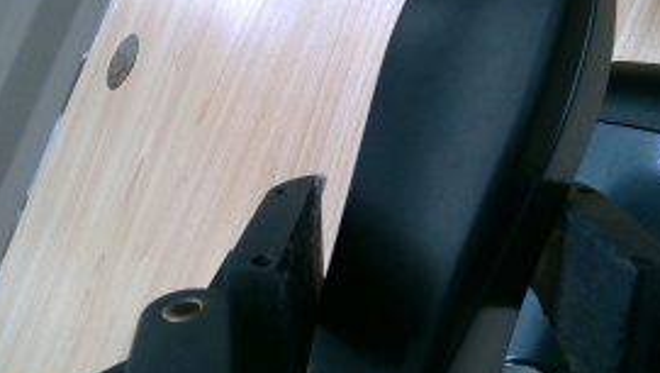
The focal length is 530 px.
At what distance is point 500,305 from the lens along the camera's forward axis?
0.242 feet

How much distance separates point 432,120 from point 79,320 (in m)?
0.364

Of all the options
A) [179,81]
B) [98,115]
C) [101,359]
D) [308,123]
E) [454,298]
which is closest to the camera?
[454,298]

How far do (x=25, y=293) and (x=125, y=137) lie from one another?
0.167 metres

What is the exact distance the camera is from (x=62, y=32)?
1.411 meters

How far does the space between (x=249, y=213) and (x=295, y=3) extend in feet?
0.399

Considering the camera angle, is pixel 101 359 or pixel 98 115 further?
pixel 98 115

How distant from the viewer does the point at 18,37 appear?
4.424 feet

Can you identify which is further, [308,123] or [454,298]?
[308,123]

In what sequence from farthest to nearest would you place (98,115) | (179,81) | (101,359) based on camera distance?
(98,115)
(179,81)
(101,359)

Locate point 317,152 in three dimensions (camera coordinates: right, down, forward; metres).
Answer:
(-0.005, -0.016, 0.255)

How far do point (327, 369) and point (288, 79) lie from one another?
0.738ft

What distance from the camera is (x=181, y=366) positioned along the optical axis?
58 mm

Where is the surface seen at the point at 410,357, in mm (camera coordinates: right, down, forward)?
(11, 23, 70)

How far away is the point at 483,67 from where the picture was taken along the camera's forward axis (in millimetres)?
81

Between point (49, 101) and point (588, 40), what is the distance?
1.566m

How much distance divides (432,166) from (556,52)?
0.083 ft

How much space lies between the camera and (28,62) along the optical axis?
4.507 ft

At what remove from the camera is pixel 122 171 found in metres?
0.395

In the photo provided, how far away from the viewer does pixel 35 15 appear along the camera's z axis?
136.1 centimetres

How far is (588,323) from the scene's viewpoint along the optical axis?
0.246 ft

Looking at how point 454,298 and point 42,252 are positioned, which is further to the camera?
point 42,252

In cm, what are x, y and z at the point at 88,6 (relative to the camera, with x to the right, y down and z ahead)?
(-62.4, -47.1, 143.3)
